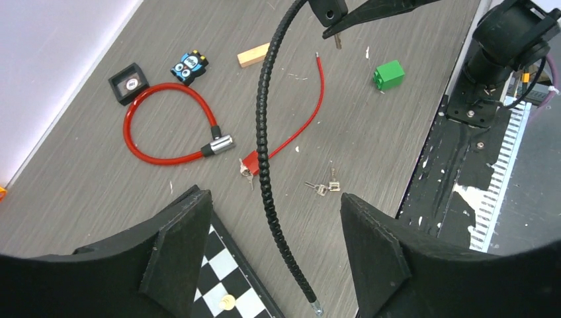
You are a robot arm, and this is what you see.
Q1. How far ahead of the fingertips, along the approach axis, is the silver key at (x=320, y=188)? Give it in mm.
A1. 189

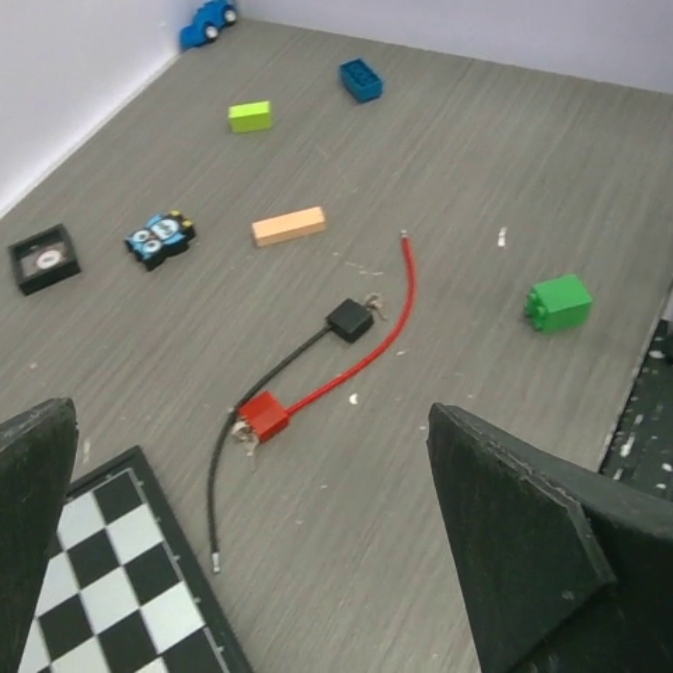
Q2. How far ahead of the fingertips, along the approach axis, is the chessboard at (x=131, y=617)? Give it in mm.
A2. 44

